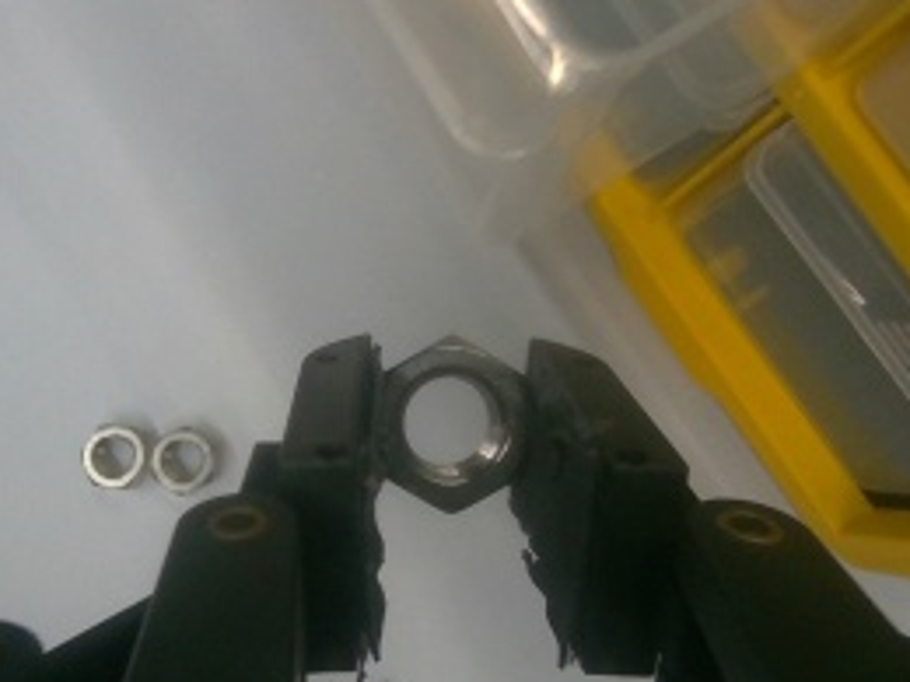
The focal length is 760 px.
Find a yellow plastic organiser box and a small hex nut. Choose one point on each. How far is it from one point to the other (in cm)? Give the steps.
Yellow plastic organiser box: pixel (799, 320), depth: about 22.6 cm
Small hex nut: pixel (449, 484), depth: about 9.3 cm
Offset in the image plane: about 12.1 cm
Depth offset = 22.6 - 9.3 = 13.3 cm
Straight-line distance = sqrt(offset in the image plane^2 + depth offset^2) = sqrt(12.1^2 + 13.3^2) = 18.0 cm
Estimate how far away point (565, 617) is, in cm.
8.0
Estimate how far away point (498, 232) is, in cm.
28.5
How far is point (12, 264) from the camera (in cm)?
27.6
